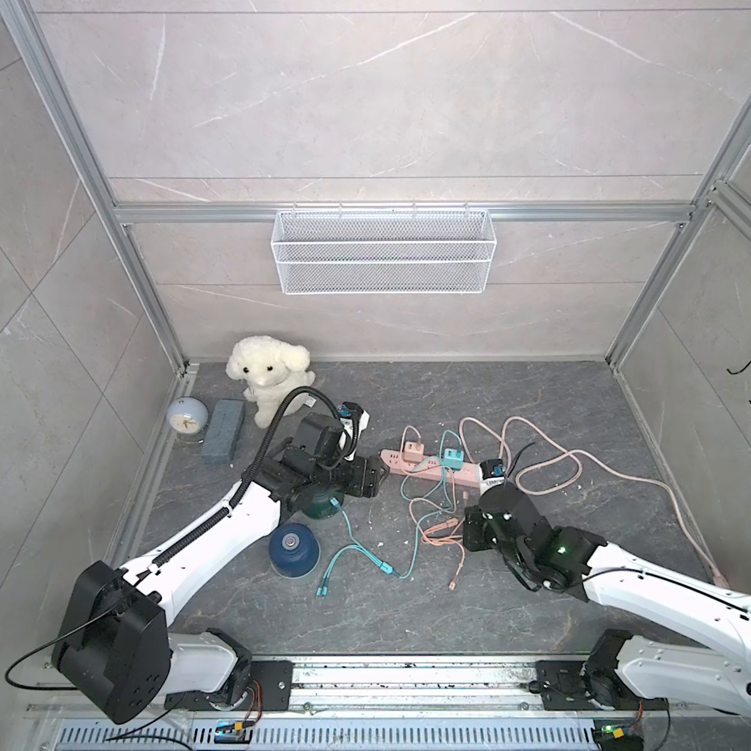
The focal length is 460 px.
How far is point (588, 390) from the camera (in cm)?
117.4
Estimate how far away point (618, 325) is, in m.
1.191
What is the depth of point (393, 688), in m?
0.761
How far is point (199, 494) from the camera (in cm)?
98.5
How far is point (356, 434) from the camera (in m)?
0.694
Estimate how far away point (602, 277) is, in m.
1.076
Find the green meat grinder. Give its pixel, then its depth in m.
(317, 505), 0.846 m
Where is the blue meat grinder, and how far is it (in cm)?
(293, 551), 78.7 cm
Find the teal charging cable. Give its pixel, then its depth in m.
(386, 568), 0.868 m
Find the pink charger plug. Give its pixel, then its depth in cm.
(413, 452), 96.8 cm
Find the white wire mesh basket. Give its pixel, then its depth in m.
(338, 259), 0.956 m
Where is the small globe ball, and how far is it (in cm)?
(189, 415), 102.8 cm
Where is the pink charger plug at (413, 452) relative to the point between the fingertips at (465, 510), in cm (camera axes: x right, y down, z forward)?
-8.4, -9.3, 12.4
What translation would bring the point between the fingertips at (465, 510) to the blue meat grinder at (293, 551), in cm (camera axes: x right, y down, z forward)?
-30.7, 5.6, -5.8
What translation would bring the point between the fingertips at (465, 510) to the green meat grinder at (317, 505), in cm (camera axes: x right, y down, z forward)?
-27.4, -0.9, 0.2
